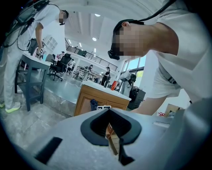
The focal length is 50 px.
Let me know the depth of the whole cabinet located at [99, 99].
a) 1.6 ft
b) 0.9 ft

a

What's the distance to point [84, 78] from the camera position?
a) 7.0 ft
b) 1.9 ft
c) 2.9 ft
d) 4.5 ft

a

What's the distance to point [114, 83] from the camera position?
a) 2.9 ft
b) 6.2 ft

a

How far does point [95, 69] lie from the point of view of this shot?
a) 39.2 ft
b) 21.7 ft

b

Looking at this photo, what's the depth of point [126, 67]?
a) 17.7 ft
b) 11.0 ft
c) 28.4 ft

a

What is the distance between point [126, 67] and the whole cabinet located at [99, 99], measured point to point?
a) 19.0 ft
b) 12.2 ft
c) 5.0 ft
d) 7.8 ft

a

